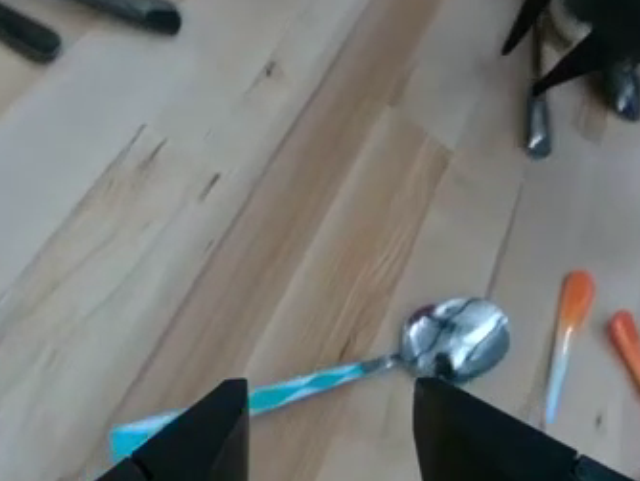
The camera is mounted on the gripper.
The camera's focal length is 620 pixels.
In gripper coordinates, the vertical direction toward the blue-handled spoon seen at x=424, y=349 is down.
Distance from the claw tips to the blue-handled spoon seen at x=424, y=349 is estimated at 16.7cm.
